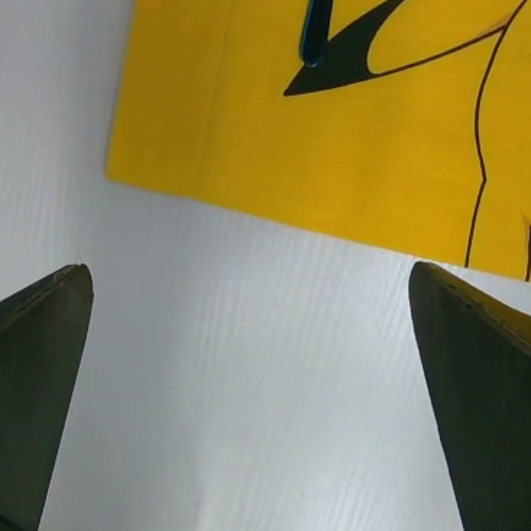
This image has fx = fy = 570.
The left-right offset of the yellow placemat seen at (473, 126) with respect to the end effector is 4.1 in right.
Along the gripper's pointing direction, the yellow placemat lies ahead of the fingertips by 4.5 in.
